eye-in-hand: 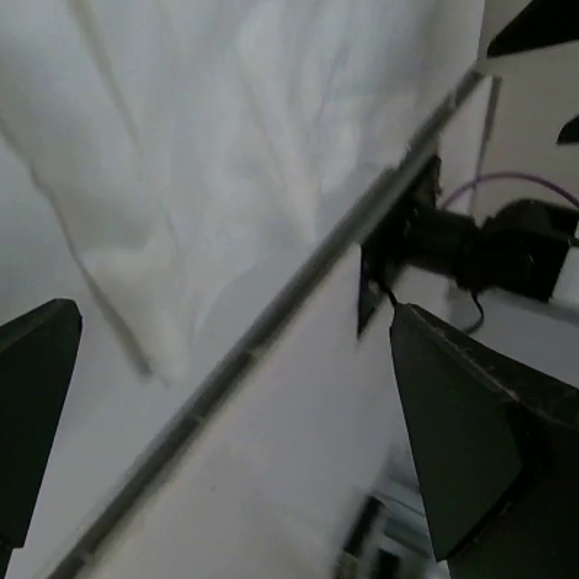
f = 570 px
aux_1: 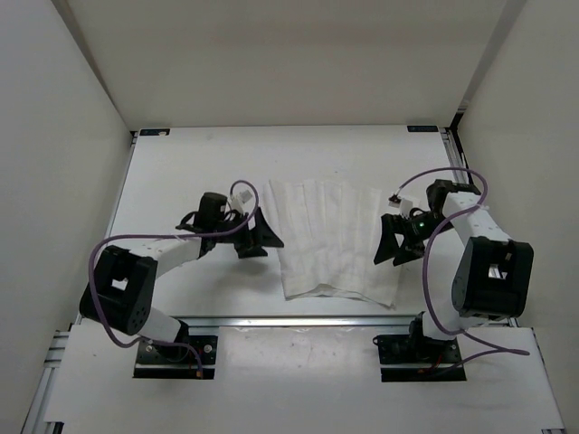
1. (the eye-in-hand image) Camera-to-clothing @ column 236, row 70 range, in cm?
25.7
